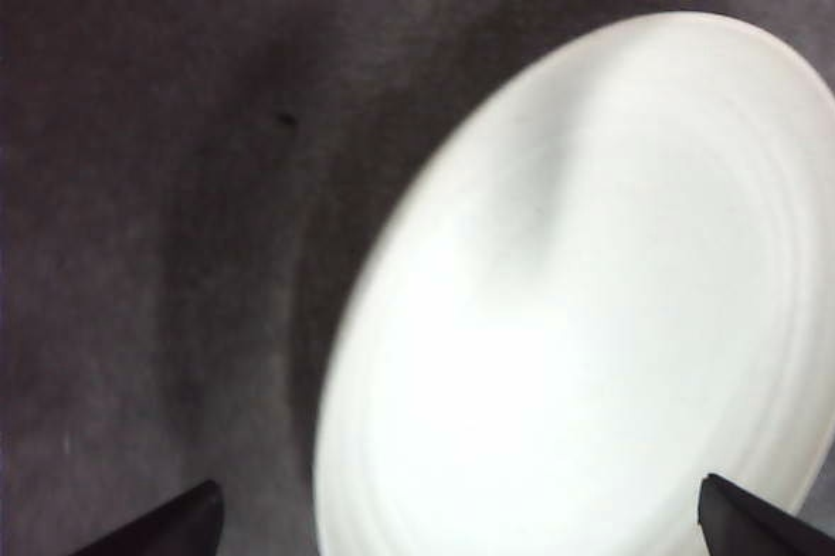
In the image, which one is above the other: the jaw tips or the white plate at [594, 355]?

the white plate at [594, 355]

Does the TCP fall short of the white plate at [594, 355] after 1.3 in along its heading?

yes

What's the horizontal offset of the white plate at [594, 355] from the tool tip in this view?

3.9 cm to the right

